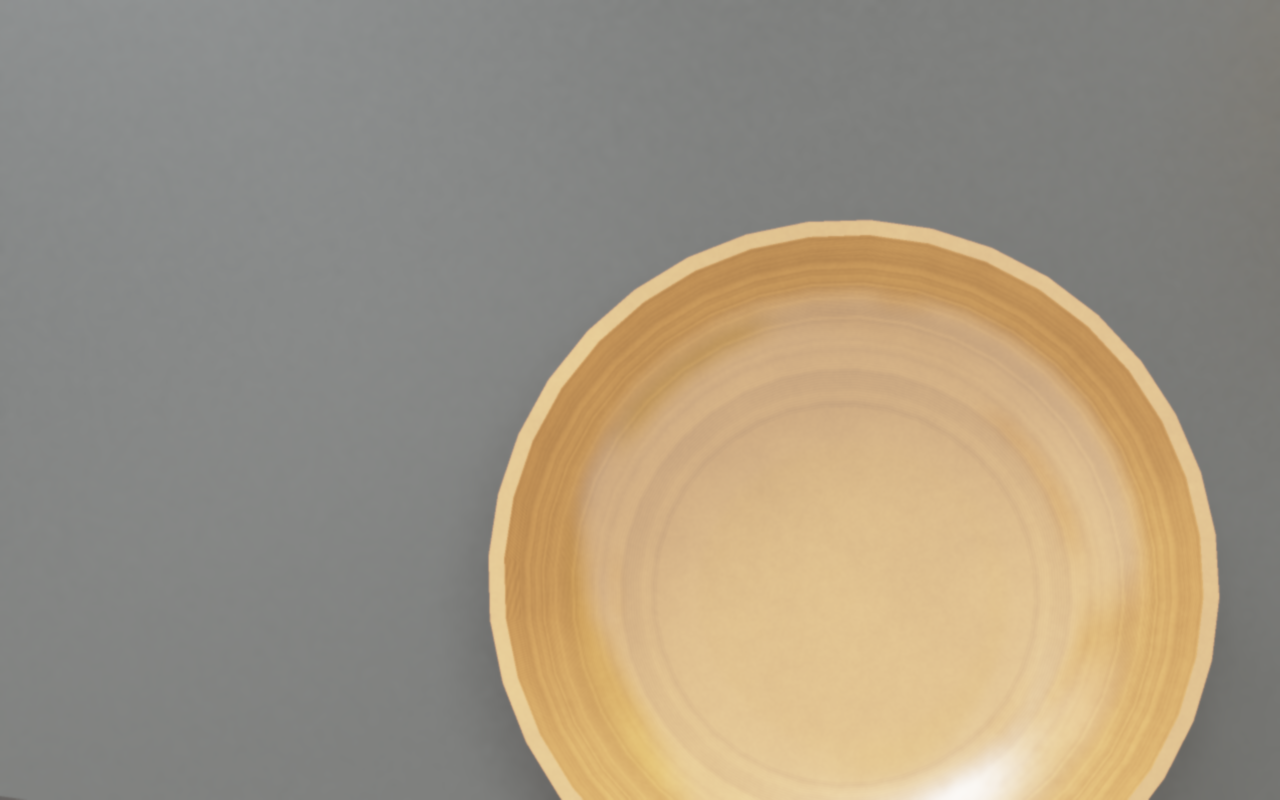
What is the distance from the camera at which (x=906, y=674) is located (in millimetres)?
699

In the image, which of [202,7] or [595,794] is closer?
[595,794]

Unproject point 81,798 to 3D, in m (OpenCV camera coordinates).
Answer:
(-0.114, 0.081, 0.699)

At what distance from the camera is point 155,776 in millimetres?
700

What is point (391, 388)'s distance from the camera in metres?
0.713

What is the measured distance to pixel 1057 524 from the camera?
70.1 centimetres

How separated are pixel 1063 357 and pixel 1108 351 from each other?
0.013 meters

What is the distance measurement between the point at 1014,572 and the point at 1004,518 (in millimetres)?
11

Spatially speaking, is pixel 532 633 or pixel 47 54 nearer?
pixel 532 633

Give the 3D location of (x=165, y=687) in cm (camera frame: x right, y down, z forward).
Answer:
(-9.8, 5.9, 70.3)

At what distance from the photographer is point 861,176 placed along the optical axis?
720 millimetres

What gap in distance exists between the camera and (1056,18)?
726mm

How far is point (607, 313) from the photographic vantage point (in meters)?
0.715

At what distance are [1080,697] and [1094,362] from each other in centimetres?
6.8

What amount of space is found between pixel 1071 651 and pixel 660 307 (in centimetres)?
10.9

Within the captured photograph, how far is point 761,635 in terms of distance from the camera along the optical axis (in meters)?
0.700

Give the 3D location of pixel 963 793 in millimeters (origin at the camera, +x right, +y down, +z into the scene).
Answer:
(65, 79, 691)

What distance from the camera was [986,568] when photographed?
70.2 cm

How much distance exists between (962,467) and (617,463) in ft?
0.235

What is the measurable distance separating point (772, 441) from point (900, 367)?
30 mm
